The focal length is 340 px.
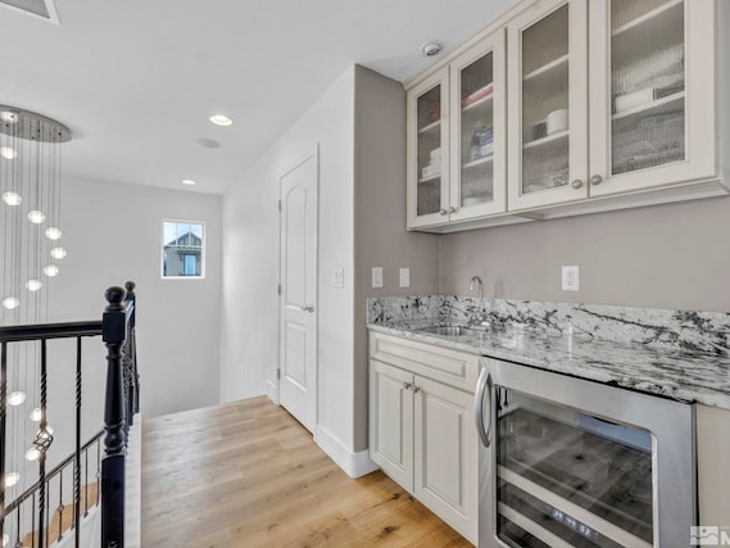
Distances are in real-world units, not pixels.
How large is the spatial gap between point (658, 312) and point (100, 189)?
231 inches

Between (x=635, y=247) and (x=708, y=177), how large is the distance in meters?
0.45

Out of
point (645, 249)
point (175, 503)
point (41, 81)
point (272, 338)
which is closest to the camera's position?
point (645, 249)

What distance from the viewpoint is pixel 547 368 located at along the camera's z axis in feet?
3.94

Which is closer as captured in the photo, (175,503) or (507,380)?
(507,380)

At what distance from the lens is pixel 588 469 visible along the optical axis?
3.80ft

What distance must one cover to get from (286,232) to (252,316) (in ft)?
4.69

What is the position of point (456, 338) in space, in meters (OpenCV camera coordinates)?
(0.43, 0.31, 1.63)

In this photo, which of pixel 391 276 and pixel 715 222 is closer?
pixel 715 222

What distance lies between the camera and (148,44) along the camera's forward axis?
1.93m

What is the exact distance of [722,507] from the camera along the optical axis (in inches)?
33.9

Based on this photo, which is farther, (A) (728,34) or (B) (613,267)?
(B) (613,267)

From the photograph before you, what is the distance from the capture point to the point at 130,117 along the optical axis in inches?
110

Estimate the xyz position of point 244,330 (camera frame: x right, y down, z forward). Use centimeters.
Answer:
(-153, 71, 428)

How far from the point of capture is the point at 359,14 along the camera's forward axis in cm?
172

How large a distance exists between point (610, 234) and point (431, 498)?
1.53 metres

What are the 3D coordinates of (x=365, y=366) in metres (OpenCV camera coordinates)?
(0.00, 0.58, 2.14)

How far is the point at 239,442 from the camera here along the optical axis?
2518 mm

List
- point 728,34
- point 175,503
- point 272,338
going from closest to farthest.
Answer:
point 728,34, point 175,503, point 272,338

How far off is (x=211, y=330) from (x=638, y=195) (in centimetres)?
542

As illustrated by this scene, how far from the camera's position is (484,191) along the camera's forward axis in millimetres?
1861

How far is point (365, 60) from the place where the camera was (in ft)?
6.85

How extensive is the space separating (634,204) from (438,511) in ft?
5.45
